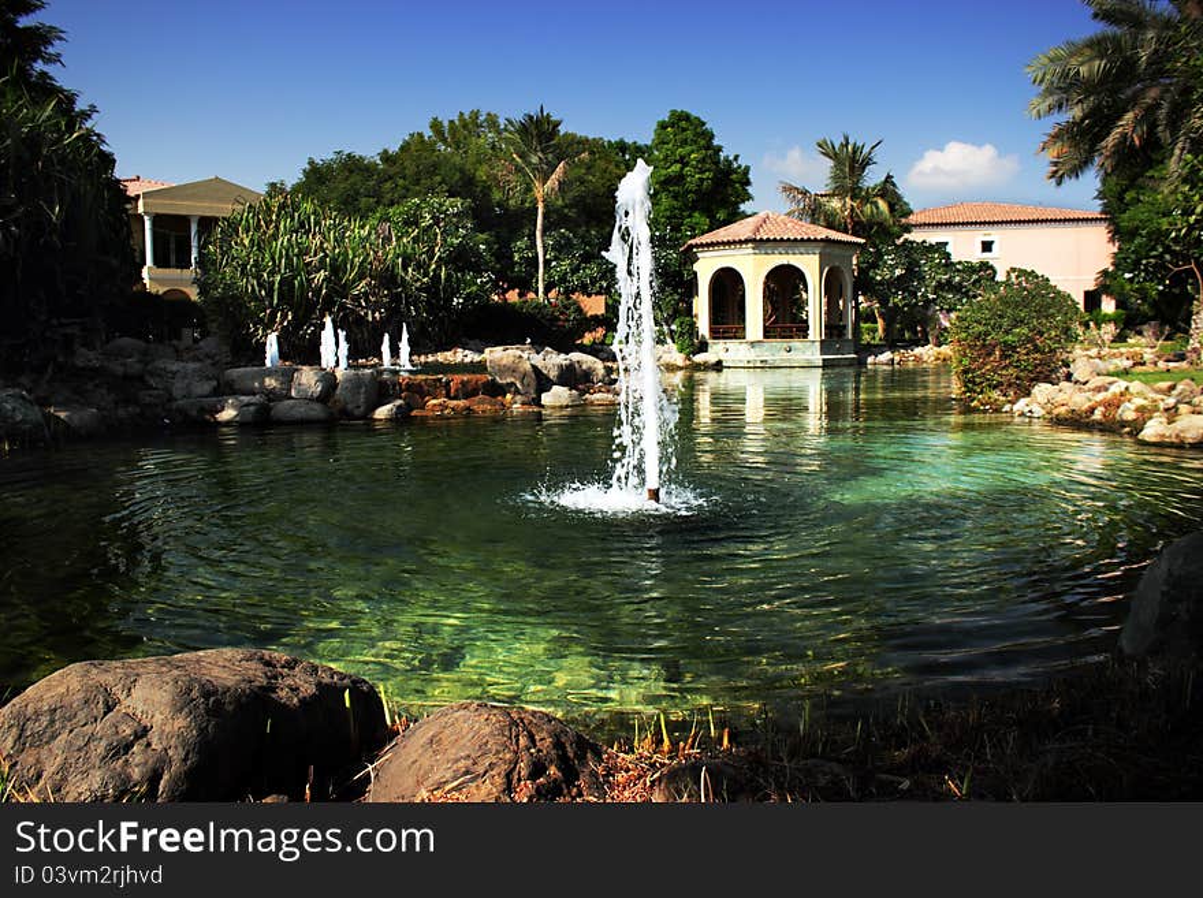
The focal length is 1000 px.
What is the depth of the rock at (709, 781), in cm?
331.1
